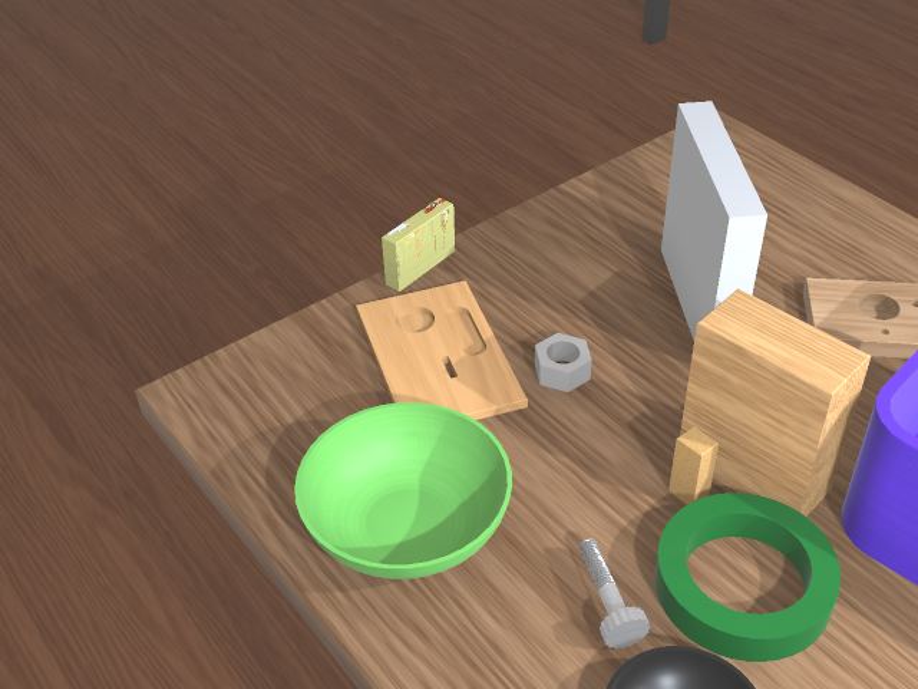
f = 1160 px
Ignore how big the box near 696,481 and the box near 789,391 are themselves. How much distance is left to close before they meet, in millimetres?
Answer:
13
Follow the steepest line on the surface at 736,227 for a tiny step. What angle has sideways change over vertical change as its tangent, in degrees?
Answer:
0
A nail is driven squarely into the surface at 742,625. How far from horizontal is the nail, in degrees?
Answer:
90
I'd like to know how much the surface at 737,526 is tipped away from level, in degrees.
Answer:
90
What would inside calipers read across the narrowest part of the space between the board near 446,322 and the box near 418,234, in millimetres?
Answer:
12
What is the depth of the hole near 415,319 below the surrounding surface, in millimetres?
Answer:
7
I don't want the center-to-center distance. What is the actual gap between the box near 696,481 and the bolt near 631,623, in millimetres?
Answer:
76
